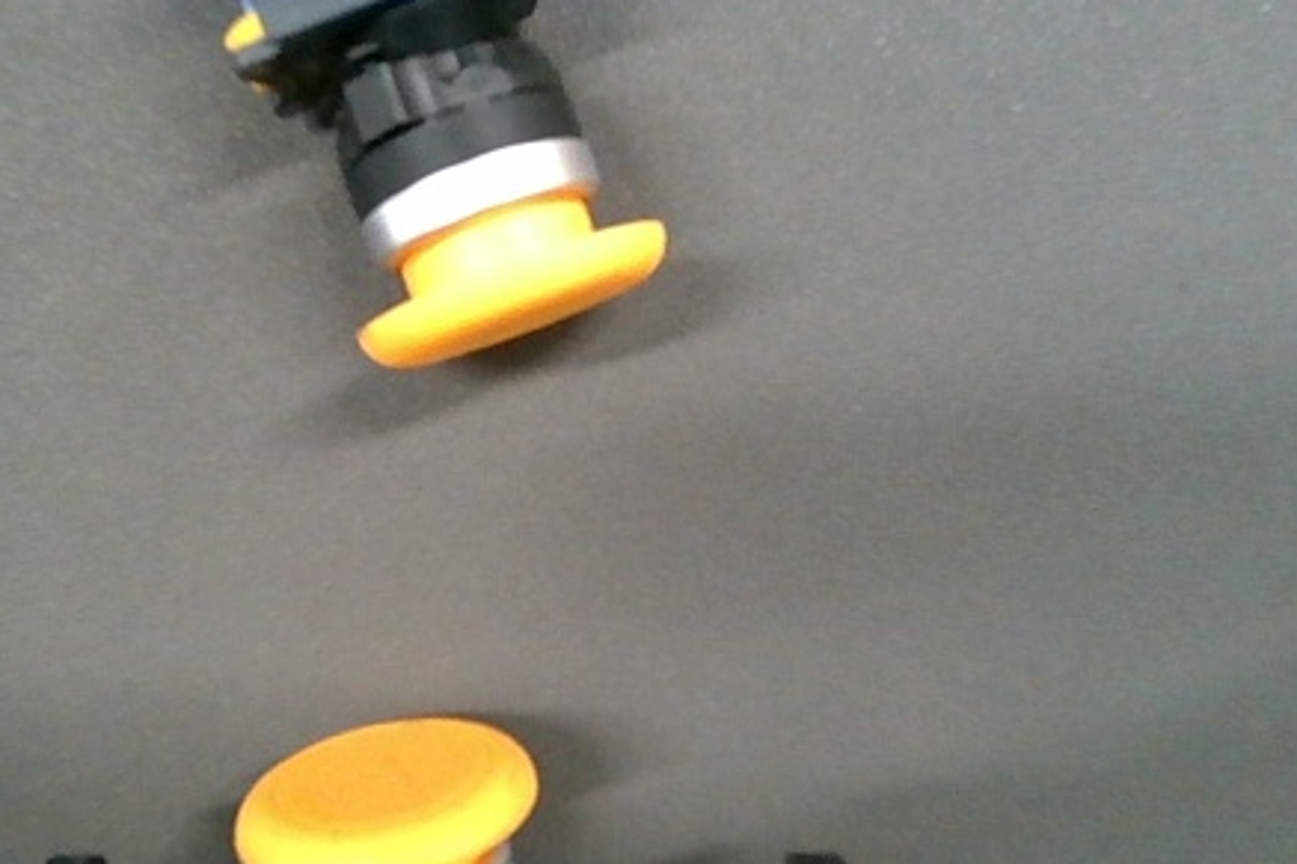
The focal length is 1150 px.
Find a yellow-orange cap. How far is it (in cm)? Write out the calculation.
Location: (384, 815)
Opposite edges: (238, 815), (526, 815)
Size in the image = 526 - 238 = 288 px
Physical size: about 3.6 cm
Distance from the camera = focal length * physical size / size in the image = 1150 * 3.6 / 288 = 14.4 cm
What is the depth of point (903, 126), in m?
0.155
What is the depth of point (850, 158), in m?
0.155
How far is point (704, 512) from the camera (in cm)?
16.2
